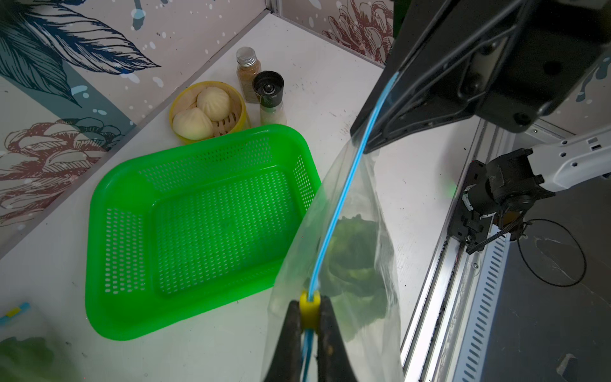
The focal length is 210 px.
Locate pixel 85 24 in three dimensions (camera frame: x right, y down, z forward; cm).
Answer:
(-41.4, -28.8, 40.4)

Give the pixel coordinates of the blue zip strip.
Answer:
[341,201]

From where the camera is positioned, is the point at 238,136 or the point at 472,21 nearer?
the point at 472,21

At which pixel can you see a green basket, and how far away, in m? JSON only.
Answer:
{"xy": [96, 237], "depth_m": 0.331}

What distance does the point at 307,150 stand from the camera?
0.40m

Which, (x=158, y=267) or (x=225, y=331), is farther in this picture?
(x=158, y=267)

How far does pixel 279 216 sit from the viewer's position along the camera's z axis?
1.482ft

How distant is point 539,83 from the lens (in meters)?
0.10

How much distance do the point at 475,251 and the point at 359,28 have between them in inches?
25.55

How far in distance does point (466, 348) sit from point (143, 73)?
2.856 feet

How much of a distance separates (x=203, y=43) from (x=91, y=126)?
34.7 centimetres

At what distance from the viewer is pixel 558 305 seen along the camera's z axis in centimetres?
40.9

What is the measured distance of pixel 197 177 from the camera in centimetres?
44.6

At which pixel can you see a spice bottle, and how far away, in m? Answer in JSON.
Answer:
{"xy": [247, 70], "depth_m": 0.480}

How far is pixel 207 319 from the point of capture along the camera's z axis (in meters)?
0.38

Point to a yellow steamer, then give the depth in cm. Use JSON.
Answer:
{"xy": [242, 112], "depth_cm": 47.0}

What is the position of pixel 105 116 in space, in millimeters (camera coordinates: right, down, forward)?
(-457, -151, 491)

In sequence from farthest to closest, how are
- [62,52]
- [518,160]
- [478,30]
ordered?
[62,52] → [518,160] → [478,30]

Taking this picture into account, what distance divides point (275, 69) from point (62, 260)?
61.7 centimetres

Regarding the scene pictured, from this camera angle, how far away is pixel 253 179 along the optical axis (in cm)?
47.9

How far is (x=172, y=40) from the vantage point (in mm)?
544

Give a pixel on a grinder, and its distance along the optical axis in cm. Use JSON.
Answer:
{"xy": [268, 89], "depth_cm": 42.2}
